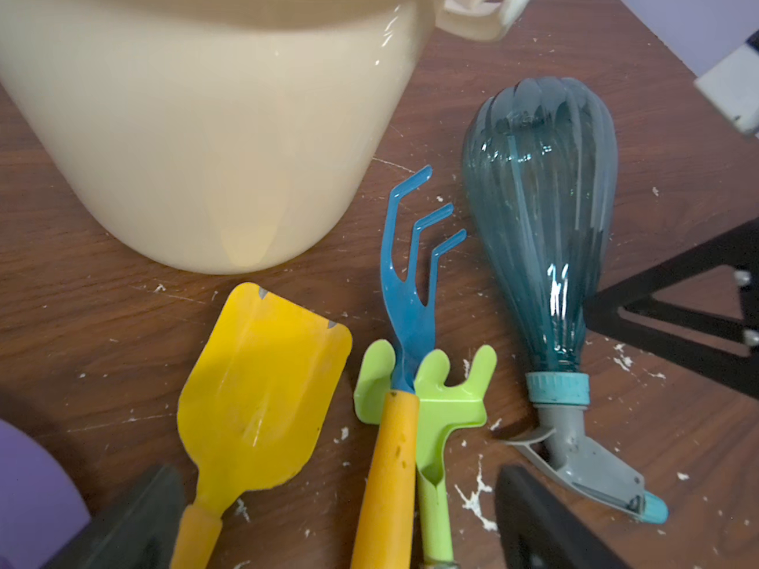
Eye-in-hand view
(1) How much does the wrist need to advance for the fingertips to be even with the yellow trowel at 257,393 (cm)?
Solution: 8.3 centimeters
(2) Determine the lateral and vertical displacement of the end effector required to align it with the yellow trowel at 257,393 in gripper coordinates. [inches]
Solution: 1.5 inches left, 2.5 inches down
